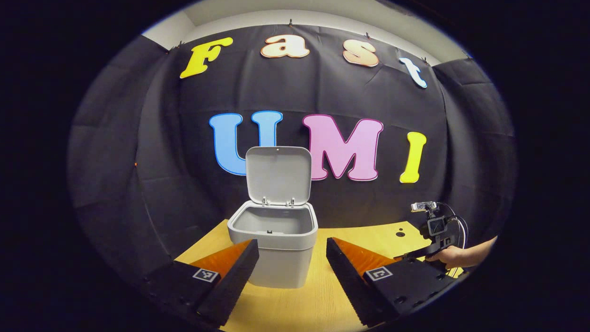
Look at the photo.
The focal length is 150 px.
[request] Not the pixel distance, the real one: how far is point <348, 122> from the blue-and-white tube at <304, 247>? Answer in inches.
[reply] Not in the image
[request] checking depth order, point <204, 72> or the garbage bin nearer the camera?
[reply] garbage bin
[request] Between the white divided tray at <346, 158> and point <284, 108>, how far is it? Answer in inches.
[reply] No white divided tray visible
